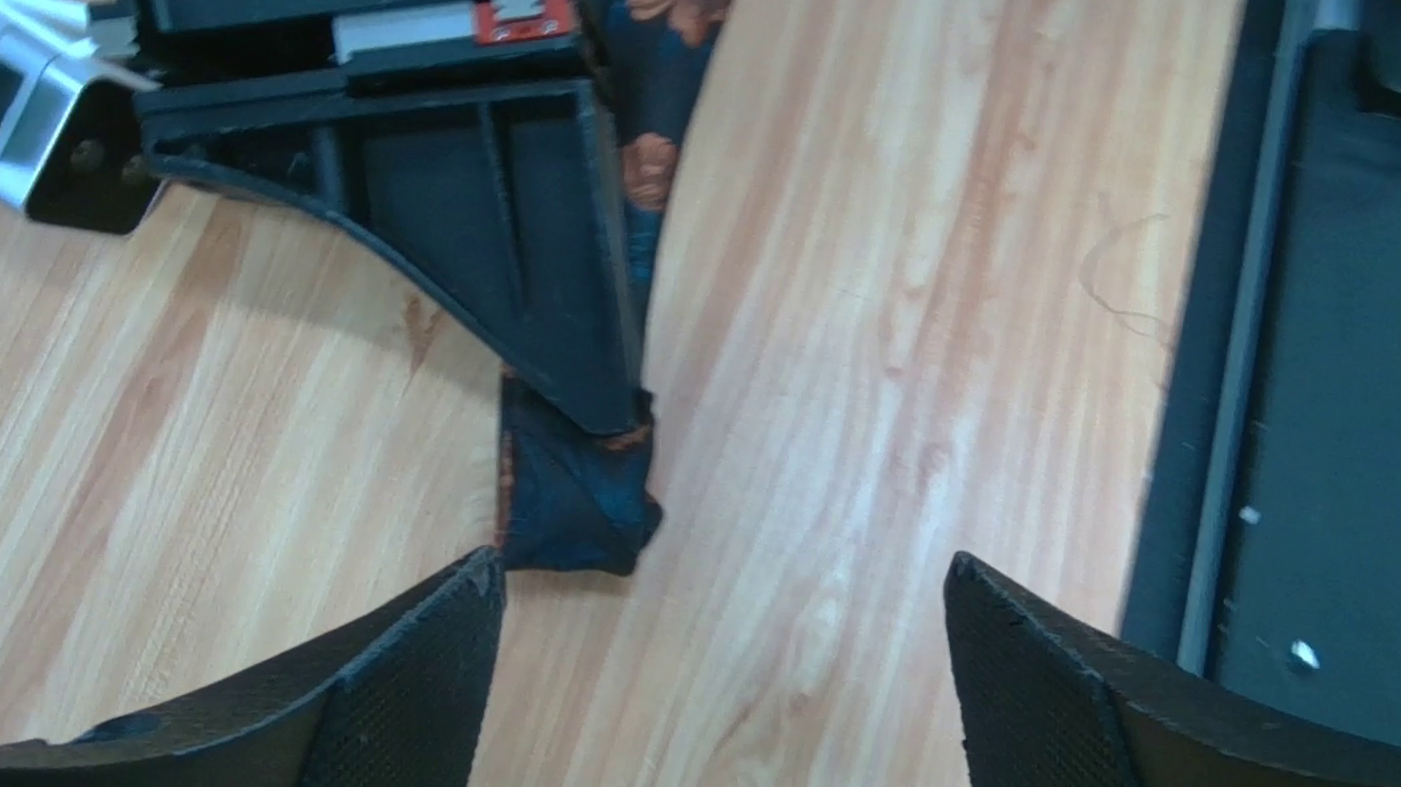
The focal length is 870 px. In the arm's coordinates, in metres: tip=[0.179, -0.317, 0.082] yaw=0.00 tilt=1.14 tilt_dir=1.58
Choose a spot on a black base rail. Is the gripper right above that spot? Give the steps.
Black base rail: pixel (458, 186)
Going straight down, the gripper lands at: (726, 621)
Offset right in the picture: about -0.063 m
Offset up in the picture: about 0.094 m
Picture right, in the arm's axes = (cos(yaw), sin(yaw)) = (cos(0.00), sin(0.00)) = (1.000, 0.000)
Picture up, in the arm's axes = (-sin(yaw), cos(yaw)) = (0.000, 1.000)
Move = offset right * picture right + offset up * picture up = -0.063 * (1.000, 0.000) + 0.094 * (0.000, 1.000) = (-0.063, 0.094) m
Goal = tip + move = (0.179, -0.317) + (-0.063, 0.094) = (0.116, -0.223) m
Length of the move = sqrt((-0.063)^2 + 0.094^2) = 0.113 m
Lined up (within 0.02 m)? 0.113 >= 0.02, so no
